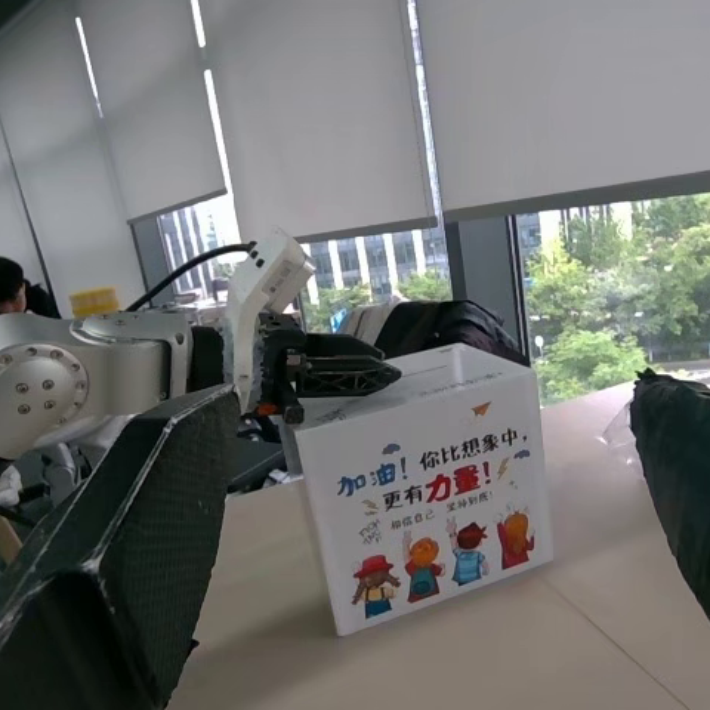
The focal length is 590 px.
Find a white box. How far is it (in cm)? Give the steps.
Position in the image: (425, 459)
Endpoints: (311, 509), (544, 457)
Size in the image = sqrt((544 - 311)^2 + (509 - 457)^2) = 239 px
Actual size: about 14.8 cm
Distance = focal length * actual size / size in the image = 590 * 14.8 / 239 = 36.5 cm
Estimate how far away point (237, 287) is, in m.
0.317
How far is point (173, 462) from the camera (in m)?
0.071
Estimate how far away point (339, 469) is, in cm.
32.9
